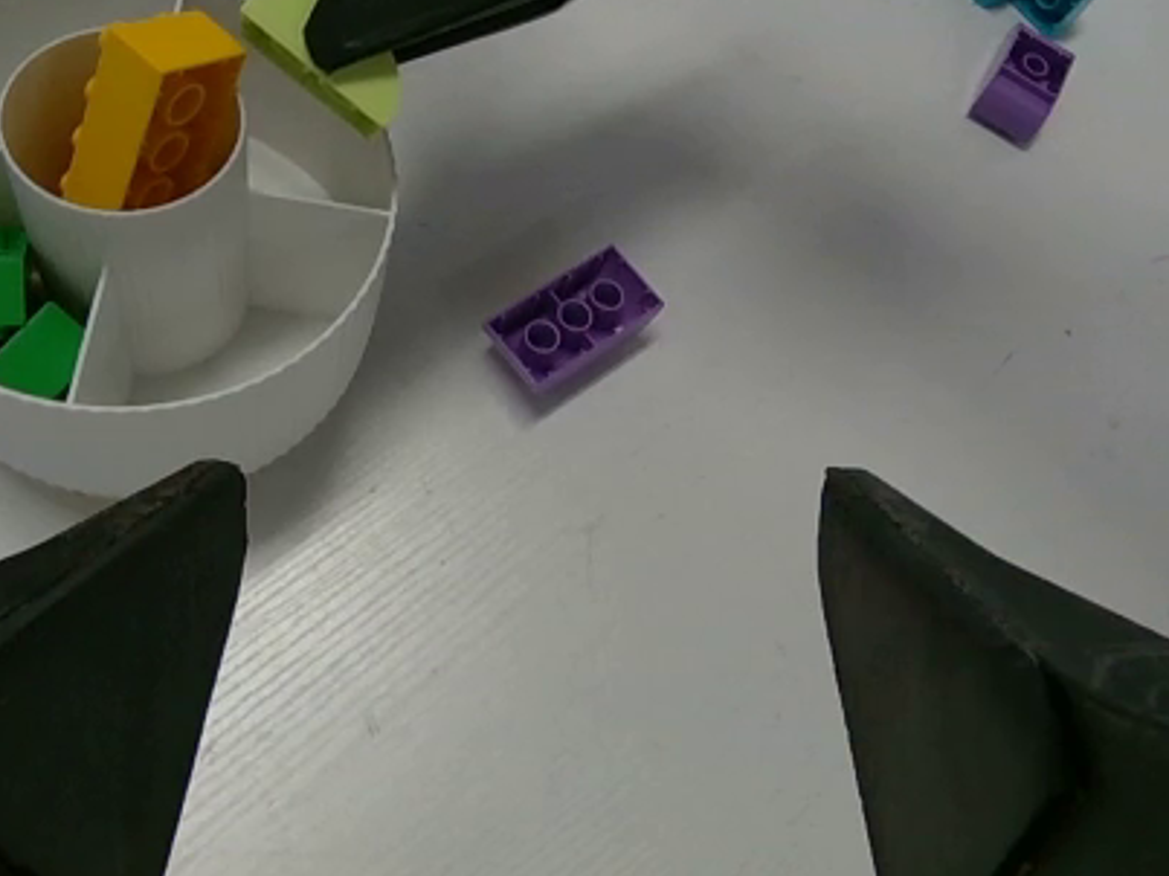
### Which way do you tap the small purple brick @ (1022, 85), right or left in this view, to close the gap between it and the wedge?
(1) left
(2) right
(1) left

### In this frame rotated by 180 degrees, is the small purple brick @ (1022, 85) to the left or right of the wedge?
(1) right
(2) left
(2) left

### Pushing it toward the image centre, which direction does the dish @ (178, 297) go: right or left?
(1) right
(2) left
(1) right

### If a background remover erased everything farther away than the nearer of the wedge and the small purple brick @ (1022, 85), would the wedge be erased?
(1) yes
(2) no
(2) no

